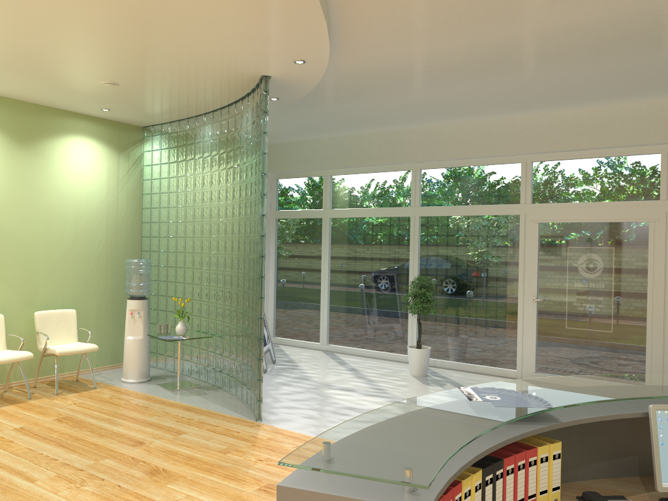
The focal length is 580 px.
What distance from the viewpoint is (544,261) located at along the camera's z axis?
299 inches

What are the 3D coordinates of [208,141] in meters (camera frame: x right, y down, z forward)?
(-1.56, -1.36, 7.19)

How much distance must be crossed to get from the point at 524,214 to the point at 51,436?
6052 millimetres

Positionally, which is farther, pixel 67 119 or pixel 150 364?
pixel 150 364

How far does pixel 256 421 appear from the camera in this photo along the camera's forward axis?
5.60 m

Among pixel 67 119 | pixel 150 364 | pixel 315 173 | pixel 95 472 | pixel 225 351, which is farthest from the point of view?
pixel 315 173

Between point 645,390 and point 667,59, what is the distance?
417 cm

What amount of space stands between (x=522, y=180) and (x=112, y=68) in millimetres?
5200

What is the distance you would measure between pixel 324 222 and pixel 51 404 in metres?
4.98

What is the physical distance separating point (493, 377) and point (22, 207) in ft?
20.7

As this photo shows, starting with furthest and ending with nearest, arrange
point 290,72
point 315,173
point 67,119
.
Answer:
point 315,173
point 67,119
point 290,72

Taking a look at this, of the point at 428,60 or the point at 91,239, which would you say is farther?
the point at 91,239

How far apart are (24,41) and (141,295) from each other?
128 inches

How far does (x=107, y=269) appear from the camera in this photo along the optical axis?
775 cm

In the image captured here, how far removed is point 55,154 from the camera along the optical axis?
7.14 metres

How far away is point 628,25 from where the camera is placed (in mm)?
4566

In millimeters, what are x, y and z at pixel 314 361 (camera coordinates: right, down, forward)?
(-297, 1658, 8626)

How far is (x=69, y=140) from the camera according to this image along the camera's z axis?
23.9ft

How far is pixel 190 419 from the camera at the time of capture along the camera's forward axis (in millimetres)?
5621

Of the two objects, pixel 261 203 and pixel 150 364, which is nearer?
pixel 261 203

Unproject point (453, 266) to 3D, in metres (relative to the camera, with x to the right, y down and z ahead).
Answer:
(1.72, 0.23, 8.31)

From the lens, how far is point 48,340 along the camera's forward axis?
654cm

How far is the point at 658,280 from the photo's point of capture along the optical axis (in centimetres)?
681
